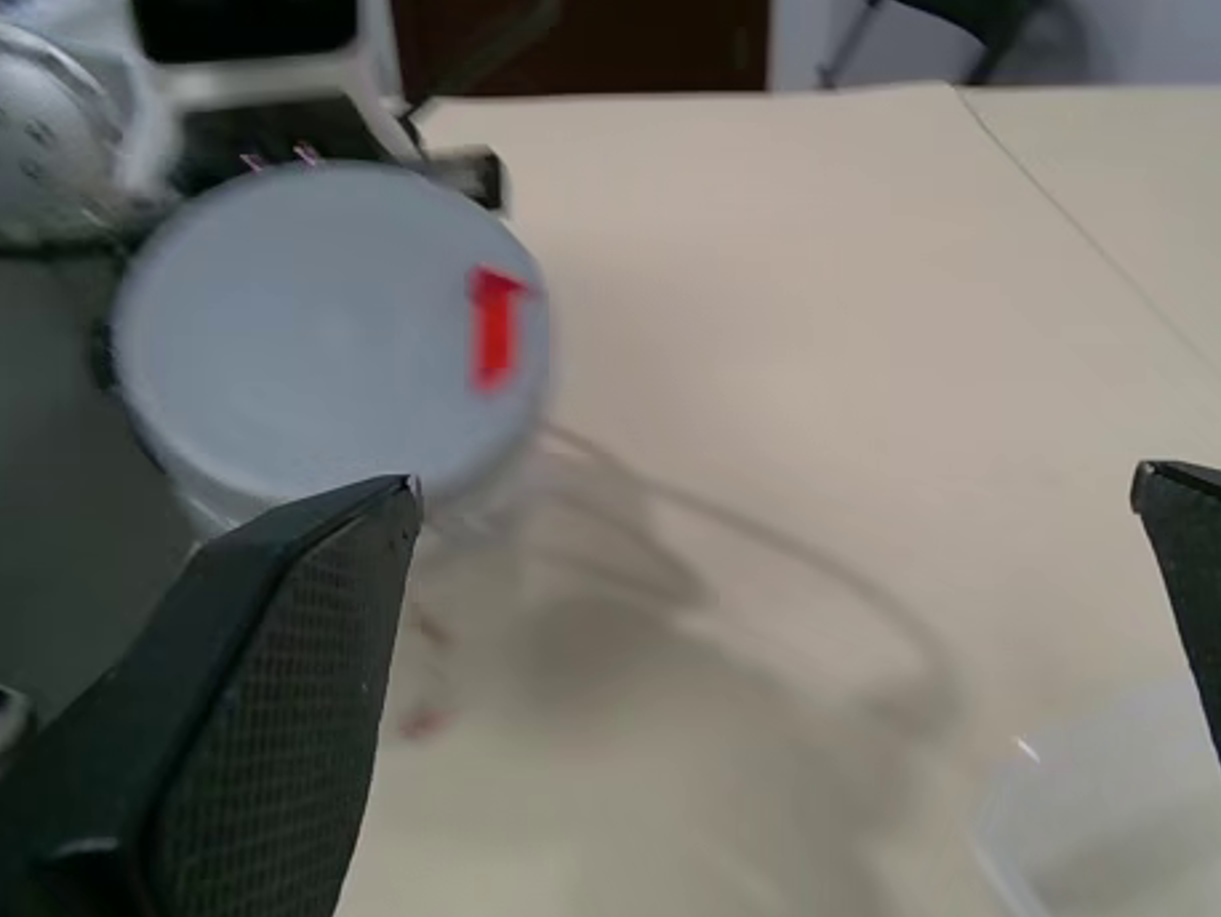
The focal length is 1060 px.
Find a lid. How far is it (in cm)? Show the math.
Pixel: (331, 323)
Endpoints: (115, 331), (547, 331)
Apparent span = 547 - 115 = 432 px
True span ≈ 5.0 cm
Depth = focal length × true span / apparent span = 1060 × 5.0 / 432 = 12.3 cm
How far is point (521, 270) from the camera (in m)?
0.14
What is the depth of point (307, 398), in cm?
12.2
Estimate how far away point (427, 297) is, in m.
0.13
